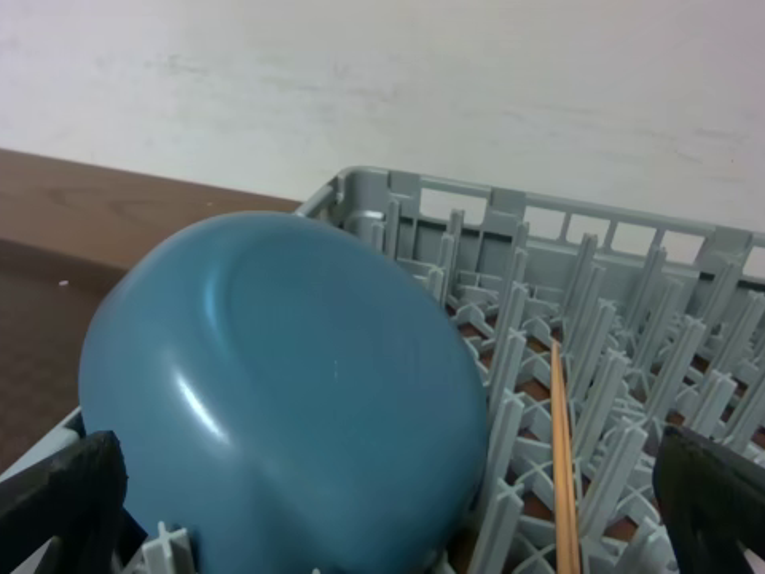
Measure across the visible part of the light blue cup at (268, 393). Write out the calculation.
Physical size ~ 17.1 cm
Edges: (80, 393), (482, 393)
Size in the image = 482 - 80 = 402 px
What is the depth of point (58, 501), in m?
0.074
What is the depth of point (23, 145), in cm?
70.7
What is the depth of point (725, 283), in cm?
44.0
